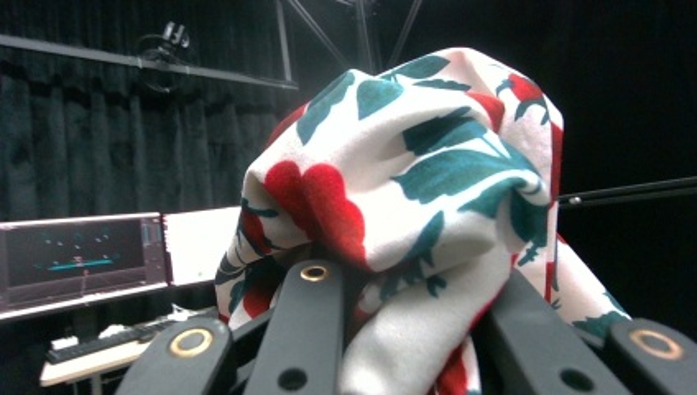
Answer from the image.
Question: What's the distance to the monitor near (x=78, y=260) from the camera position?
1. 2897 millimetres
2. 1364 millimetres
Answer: 2

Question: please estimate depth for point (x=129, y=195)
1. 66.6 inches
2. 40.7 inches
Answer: 1

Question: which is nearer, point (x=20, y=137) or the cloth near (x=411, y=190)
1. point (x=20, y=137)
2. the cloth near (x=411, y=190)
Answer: 2

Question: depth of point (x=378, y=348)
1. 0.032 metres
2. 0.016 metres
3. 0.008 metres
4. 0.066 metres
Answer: 4

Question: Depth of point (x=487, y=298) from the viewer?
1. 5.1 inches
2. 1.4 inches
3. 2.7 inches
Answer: 3

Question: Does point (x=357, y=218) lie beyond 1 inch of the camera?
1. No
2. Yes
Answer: 2

